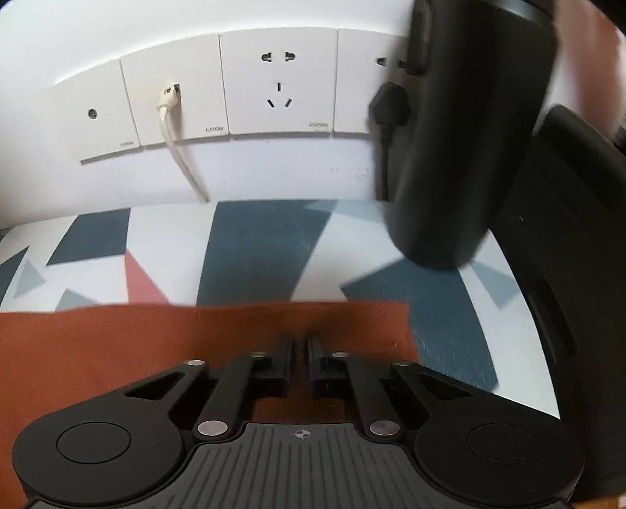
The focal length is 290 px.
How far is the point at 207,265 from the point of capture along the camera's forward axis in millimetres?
222

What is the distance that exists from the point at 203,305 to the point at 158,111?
15.7 centimetres

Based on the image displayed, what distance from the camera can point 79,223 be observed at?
26.2cm

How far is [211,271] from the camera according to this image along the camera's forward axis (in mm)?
218

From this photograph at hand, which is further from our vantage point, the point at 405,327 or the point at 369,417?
the point at 405,327

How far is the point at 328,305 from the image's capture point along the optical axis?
0.622 ft

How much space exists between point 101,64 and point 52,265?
0.203m

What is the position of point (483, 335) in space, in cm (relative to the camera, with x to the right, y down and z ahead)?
(13.6, 4.7, 18.1)

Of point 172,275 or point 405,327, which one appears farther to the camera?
point 172,275

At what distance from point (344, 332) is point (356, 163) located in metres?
0.163

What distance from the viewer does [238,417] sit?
6.3 centimetres

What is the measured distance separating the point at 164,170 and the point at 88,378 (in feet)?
0.652

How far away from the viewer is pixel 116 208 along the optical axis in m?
0.280

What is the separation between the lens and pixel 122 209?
10.68 inches

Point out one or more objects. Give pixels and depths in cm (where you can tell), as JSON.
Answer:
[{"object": "white cable", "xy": [176, 145]}, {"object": "black case", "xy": [567, 274]}, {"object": "tall black bottle", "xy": [470, 157], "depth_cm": 14.8}]

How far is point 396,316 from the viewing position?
18.5 cm

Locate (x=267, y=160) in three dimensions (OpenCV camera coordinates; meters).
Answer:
(-0.028, -0.101, 0.251)

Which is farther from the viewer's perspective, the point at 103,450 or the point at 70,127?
the point at 70,127
